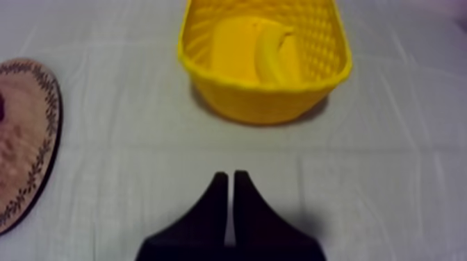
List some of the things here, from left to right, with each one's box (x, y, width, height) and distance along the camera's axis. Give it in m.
round wooden board: [0, 59, 62, 176], 0.305 m
yellow plastic basket: [178, 0, 174, 124], 0.313 m
yellow banana: [255, 23, 38, 62], 0.355 m

